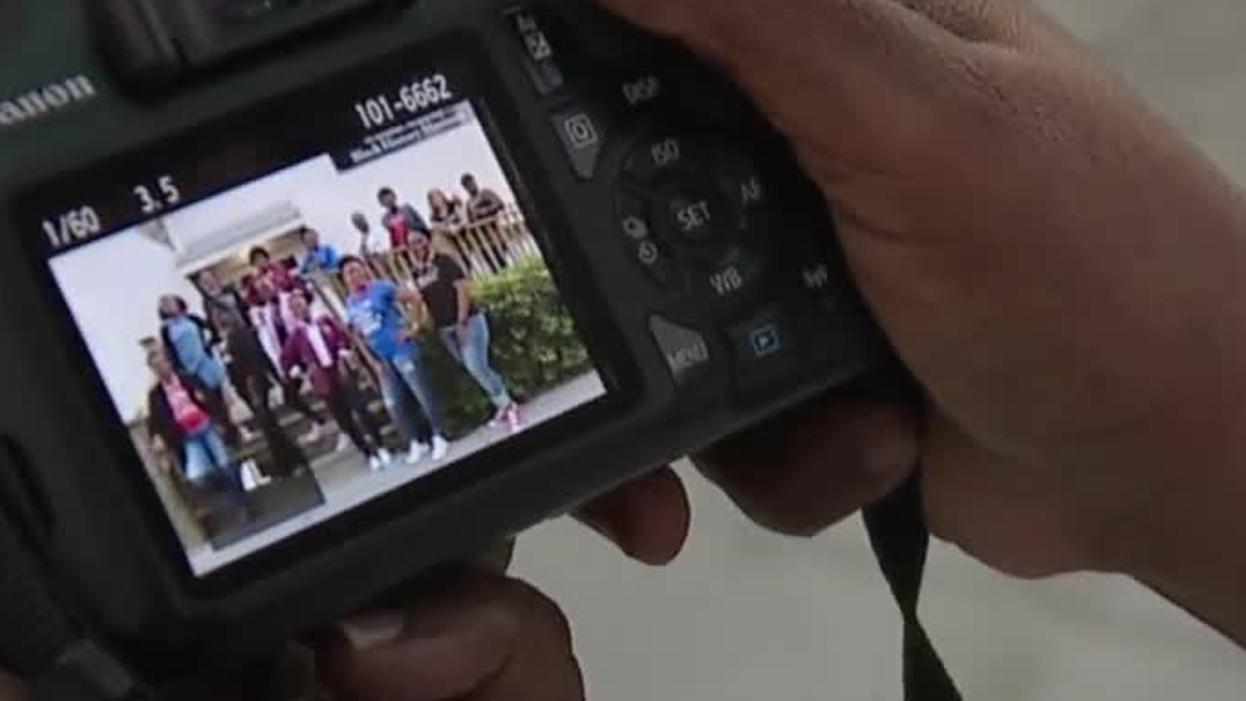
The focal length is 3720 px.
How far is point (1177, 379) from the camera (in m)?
0.462
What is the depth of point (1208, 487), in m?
0.471
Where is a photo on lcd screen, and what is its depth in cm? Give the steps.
Position in the image: (326, 335)
Edge pixels: (116, 401), (546, 269)
Apparent span = sqrt((546 - 116)**2 + (401 - 269)**2) = 450 px
True span ~ 5.0 cm
Depth = focal length * true span / apparent span = 3720 * 5.0 / 450 = 41.3 cm
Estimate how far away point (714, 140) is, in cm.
43.9
